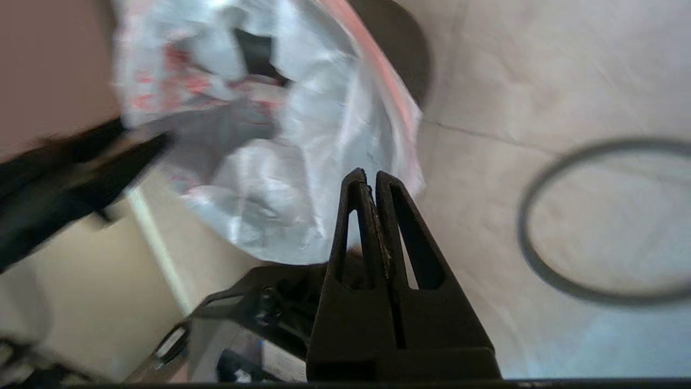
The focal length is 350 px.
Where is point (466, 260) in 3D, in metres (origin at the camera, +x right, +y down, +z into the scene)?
(0.207, 0.110, 0.589)

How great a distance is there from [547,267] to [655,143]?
0.736 ft

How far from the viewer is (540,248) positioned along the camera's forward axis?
521mm

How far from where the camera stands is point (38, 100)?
578 mm

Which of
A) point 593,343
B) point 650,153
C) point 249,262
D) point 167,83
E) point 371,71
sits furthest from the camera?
point 249,262

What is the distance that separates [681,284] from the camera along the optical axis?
17.91 inches

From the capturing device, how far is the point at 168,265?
1.102 metres

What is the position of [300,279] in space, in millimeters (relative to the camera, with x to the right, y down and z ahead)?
(-79, 149, 619)

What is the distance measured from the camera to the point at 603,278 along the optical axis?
1.646 feet

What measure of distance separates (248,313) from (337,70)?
0.434 m

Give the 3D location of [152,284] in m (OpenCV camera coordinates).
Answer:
(-0.658, 0.302, 1.178)

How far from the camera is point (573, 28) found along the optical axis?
37.3 cm

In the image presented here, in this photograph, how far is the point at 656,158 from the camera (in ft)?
1.304

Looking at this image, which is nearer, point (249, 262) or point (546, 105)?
point (546, 105)

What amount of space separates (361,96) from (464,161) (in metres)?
0.321

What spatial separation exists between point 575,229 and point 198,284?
99.8 centimetres

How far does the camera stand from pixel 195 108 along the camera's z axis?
346 millimetres

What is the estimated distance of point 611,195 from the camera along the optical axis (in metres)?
0.441

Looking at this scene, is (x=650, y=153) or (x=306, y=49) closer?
(x=306, y=49)

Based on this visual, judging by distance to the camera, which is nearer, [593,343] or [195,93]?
[195,93]

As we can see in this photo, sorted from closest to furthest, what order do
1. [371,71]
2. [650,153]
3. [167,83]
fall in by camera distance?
[371,71]
[167,83]
[650,153]

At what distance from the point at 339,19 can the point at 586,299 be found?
0.559 m

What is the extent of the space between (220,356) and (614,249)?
655 millimetres
